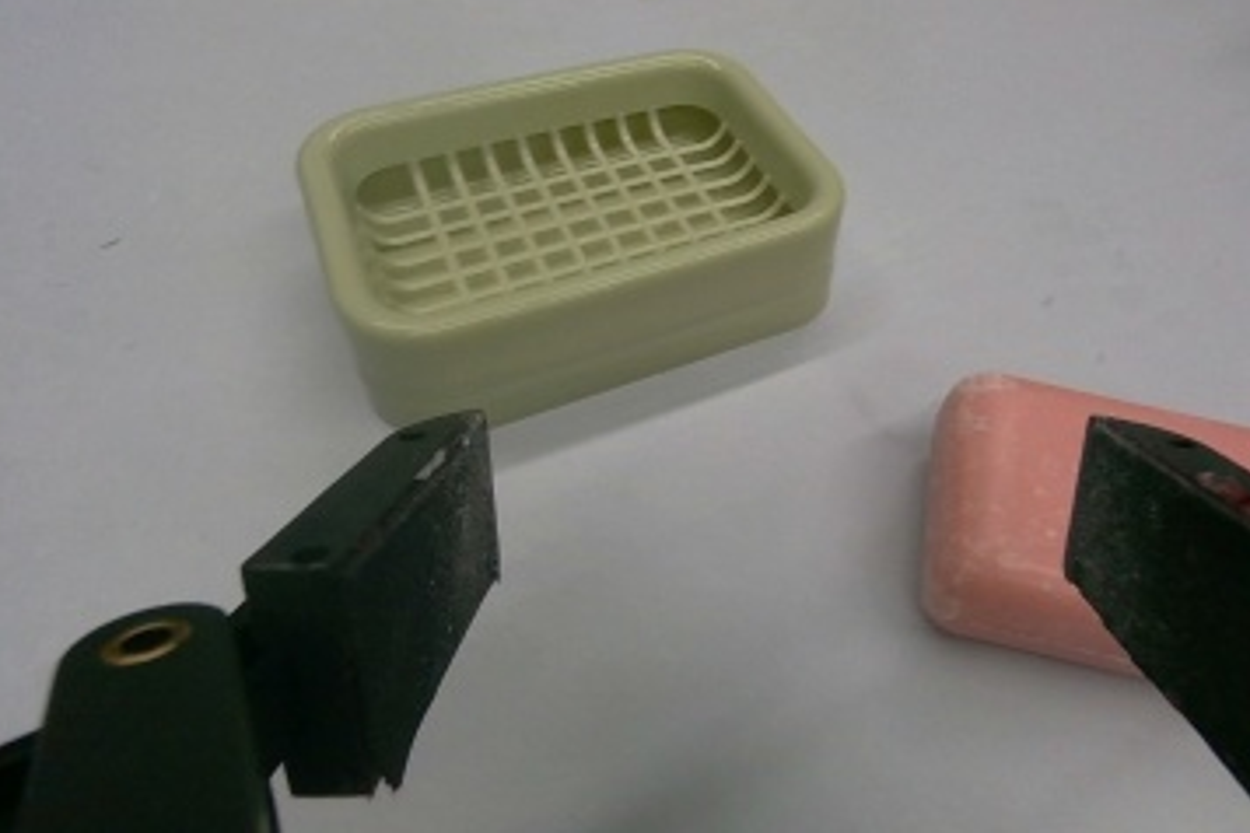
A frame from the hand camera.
The soap dish: how wide?
Approx. 11.8 cm.
